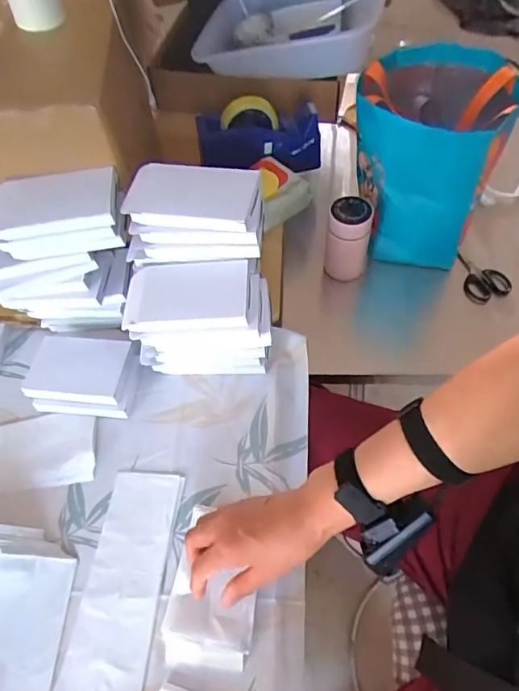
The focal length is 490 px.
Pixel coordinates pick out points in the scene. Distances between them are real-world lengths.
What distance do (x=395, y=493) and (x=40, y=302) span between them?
20.94 inches

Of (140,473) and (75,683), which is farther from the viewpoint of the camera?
(140,473)

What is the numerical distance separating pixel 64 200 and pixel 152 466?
34.3cm

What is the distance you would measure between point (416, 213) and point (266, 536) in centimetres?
54.1

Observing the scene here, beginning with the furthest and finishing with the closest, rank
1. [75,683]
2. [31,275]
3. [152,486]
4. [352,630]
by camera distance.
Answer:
[352,630] → [31,275] → [152,486] → [75,683]

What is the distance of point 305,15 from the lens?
94.6 centimetres

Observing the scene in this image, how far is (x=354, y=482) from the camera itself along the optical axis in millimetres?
407

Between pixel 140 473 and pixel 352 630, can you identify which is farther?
pixel 352 630

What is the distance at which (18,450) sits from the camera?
609mm

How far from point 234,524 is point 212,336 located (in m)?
0.22

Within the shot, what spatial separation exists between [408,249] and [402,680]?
596 millimetres

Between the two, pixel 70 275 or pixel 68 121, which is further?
pixel 70 275

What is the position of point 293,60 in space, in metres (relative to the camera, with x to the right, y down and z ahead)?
(0.064, -0.535, 0.910)

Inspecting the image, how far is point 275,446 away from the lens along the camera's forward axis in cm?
60.1

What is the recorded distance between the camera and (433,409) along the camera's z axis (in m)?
0.38

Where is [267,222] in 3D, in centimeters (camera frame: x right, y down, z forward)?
(1.4, -19.9, 78.4)

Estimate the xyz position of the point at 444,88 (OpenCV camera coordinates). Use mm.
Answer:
(297, -413, 779)

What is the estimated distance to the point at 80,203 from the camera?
23.26 inches

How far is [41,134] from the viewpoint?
0.60m

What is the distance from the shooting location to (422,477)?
396 millimetres

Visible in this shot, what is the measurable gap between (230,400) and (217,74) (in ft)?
2.12

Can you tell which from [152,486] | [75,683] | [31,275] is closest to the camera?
[75,683]

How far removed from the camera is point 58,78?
2.661 ft
